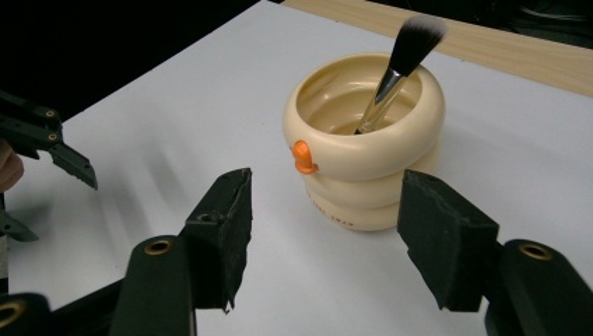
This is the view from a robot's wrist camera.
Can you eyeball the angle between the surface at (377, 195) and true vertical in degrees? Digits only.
9

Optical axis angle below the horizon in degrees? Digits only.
49

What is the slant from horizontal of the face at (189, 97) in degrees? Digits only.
0

